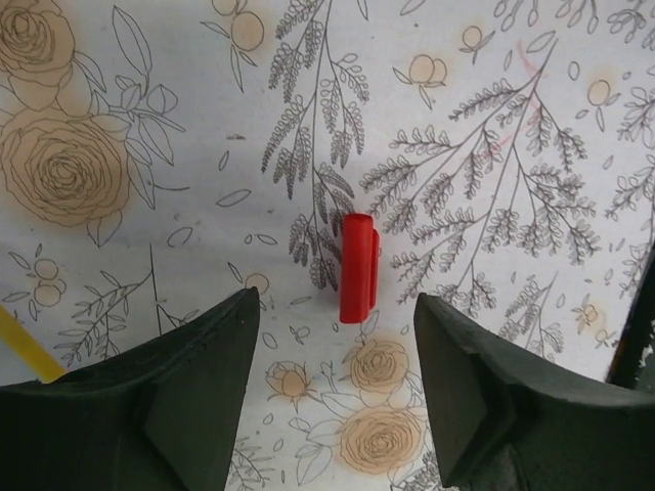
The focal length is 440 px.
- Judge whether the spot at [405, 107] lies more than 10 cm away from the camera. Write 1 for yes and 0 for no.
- 1
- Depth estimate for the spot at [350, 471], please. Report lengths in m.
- Approx. 0.208 m
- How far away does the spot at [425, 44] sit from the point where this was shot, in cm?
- Approx. 15.0 cm
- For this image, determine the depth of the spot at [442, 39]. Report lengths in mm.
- Approx. 150 mm
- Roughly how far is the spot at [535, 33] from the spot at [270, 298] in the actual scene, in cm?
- Approx. 13.7 cm
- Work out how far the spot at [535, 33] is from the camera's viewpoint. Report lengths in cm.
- Approx. 15.2 cm
